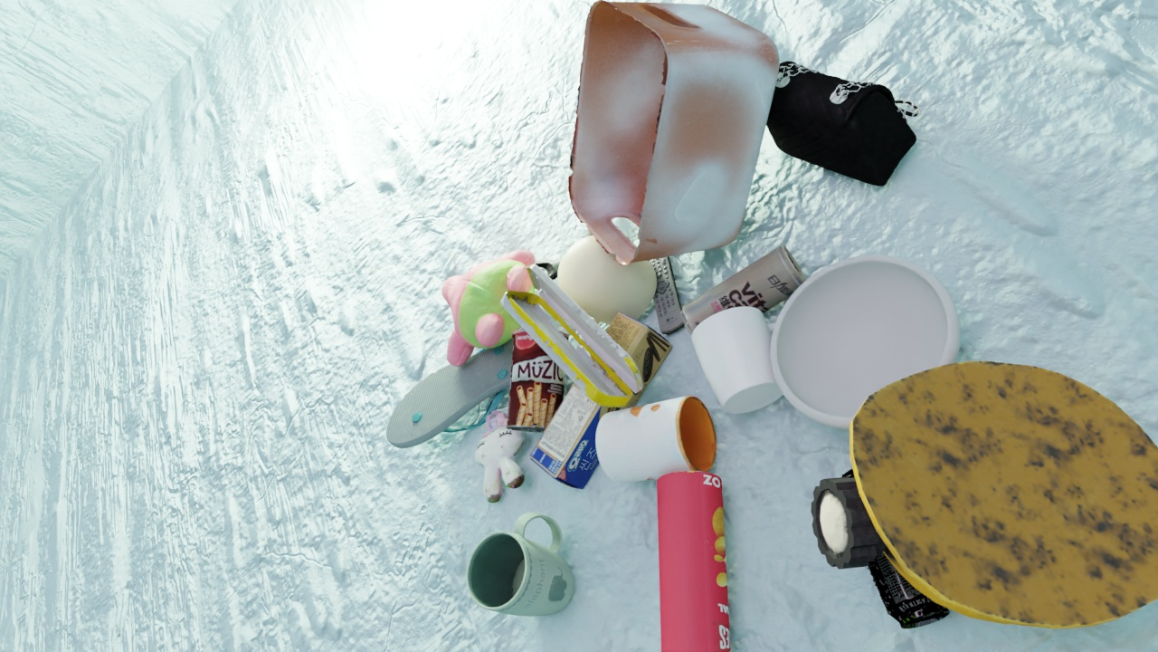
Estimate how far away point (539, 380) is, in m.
0.989
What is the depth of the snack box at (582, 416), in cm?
97.9
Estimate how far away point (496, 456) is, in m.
1.035
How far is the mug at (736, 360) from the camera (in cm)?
87.5
